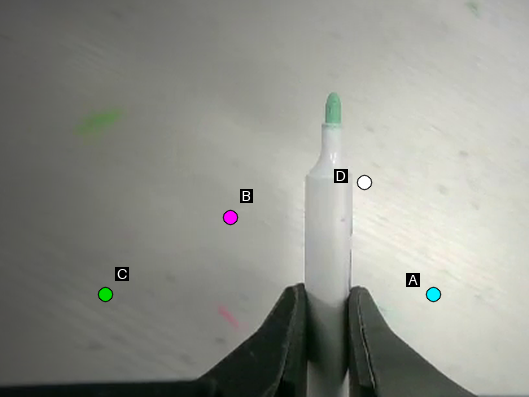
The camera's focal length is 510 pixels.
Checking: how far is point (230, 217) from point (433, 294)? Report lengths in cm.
Point (230, 217) and point (433, 294) are 9.5 centimetres apart.
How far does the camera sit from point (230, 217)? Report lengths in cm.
From the lens, point (230, 217) is about 22.1 centimetres away.
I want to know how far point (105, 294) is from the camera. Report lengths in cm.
Point (105, 294) appears at a camera distance of 21.7 centimetres.
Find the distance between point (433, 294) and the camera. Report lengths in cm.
From the viewpoint of this photo, point (433, 294) is 21.7 centimetres away.
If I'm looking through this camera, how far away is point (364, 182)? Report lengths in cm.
The estimated depth of point (364, 182) from the camera is 22.3 centimetres.
